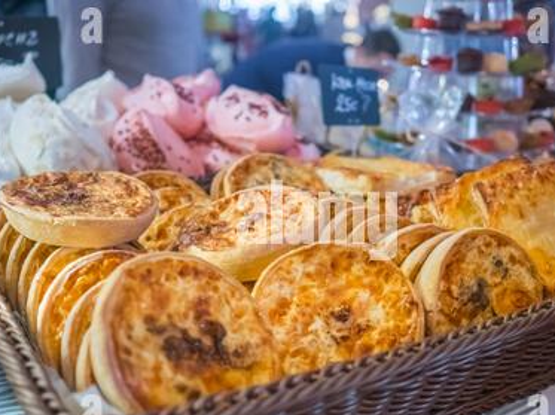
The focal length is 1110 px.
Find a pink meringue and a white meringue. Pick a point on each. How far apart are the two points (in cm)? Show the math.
Pink meringue: at (151, 146), depth ≈ 107.3 cm
White meringue: at (55, 139), depth ≈ 99.4 cm
Offset across the image ≈ 7.3 cm
Depth offset = 107.3 - 99.4 = 7.9 cm
Straight-line distance = sqrt(offset across the image^2 + depth offset^2) = sqrt(7.3^2 + 7.9^2) = 10.8 cm
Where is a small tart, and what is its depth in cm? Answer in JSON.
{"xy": [176, 333], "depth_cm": 70.1}
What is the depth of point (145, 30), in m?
1.421
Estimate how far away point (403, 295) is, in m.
0.760
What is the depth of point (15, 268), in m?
0.829
